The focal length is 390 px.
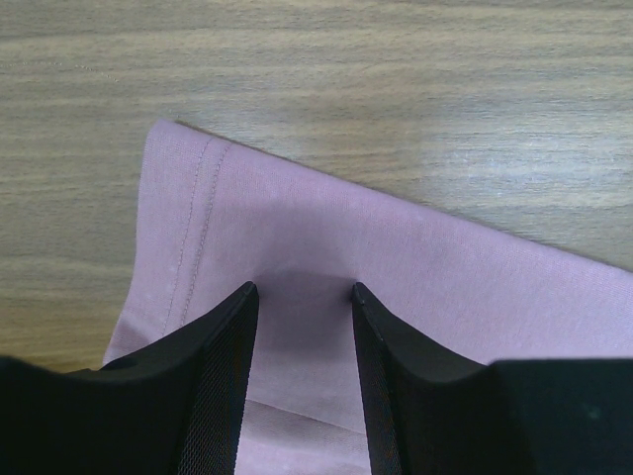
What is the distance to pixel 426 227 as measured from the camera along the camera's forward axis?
5.73 inches

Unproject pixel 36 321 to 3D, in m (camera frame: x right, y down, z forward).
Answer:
(-0.121, 0.034, 0.163)

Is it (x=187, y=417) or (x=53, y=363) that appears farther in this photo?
(x=53, y=363)

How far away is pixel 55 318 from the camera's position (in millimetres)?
162

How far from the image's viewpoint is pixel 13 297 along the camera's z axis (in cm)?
16.1

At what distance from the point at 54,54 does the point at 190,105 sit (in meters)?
0.052

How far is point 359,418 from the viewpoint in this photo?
0.164m

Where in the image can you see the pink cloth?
(415, 257)

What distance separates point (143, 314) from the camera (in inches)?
6.25

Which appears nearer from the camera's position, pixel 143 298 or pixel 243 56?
pixel 243 56

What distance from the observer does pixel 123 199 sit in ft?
0.493

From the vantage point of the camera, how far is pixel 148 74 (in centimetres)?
14.0

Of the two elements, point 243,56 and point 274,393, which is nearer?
point 243,56

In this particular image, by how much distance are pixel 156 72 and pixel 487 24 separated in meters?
0.118

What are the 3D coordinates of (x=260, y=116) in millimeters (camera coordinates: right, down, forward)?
(-21, -46, 142)

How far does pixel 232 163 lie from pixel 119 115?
4.7cm

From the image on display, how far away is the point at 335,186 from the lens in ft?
0.472

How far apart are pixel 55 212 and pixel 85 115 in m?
0.040
